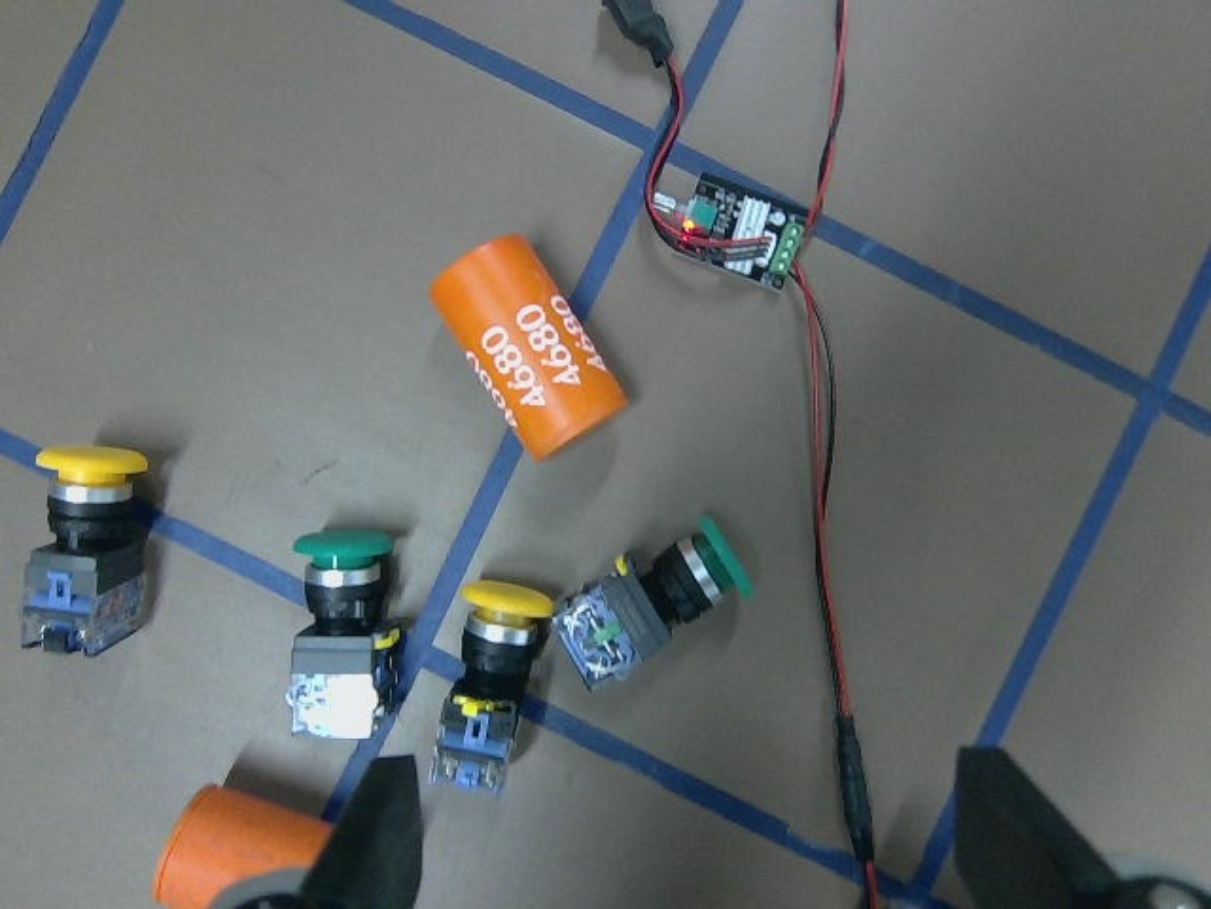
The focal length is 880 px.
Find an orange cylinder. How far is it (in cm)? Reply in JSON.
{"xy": [526, 345], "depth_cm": 33.3}
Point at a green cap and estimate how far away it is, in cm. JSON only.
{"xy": [343, 550], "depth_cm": 34.0}
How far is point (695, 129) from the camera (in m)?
0.380
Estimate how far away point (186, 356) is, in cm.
37.6
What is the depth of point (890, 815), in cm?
37.8
